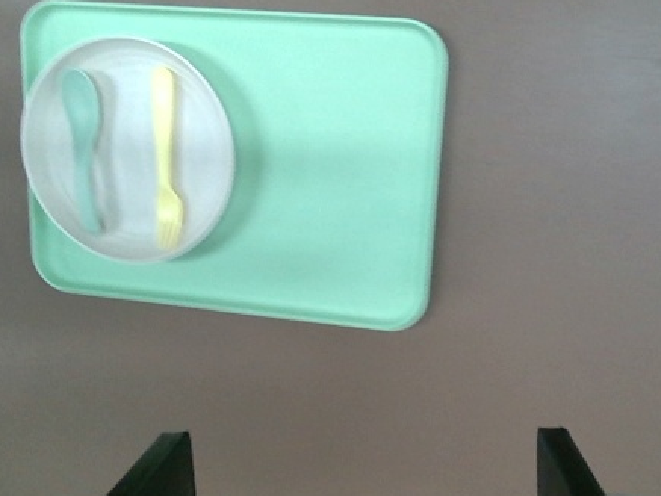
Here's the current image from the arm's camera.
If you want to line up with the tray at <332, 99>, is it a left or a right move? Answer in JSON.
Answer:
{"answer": "left"}
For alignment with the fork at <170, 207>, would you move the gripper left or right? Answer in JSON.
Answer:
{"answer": "left"}
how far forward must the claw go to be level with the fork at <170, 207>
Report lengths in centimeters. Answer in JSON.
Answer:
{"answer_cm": 37.1}
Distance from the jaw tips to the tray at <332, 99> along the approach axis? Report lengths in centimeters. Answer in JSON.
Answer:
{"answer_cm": 35.1}
